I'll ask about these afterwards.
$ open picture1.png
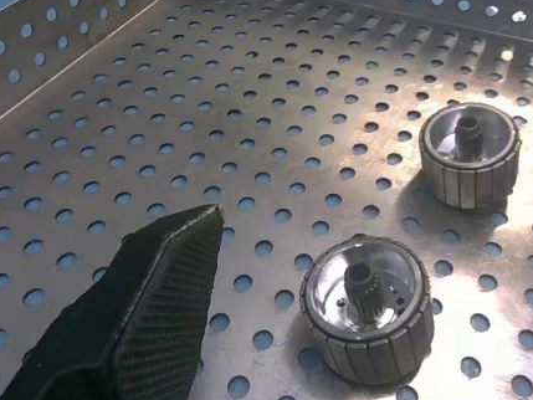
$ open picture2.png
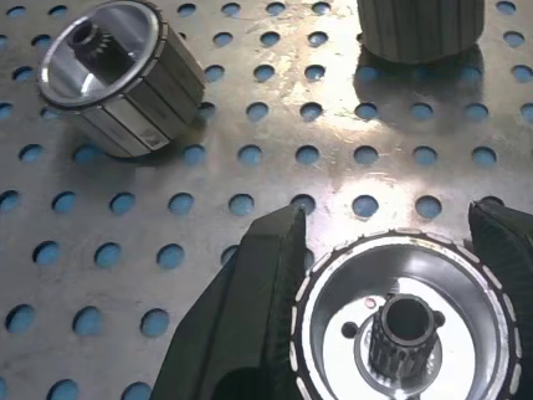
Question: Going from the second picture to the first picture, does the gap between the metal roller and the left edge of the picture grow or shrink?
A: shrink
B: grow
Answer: B

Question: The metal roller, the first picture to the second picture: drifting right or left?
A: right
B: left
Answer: B

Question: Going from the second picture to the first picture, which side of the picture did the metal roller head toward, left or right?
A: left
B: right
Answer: B

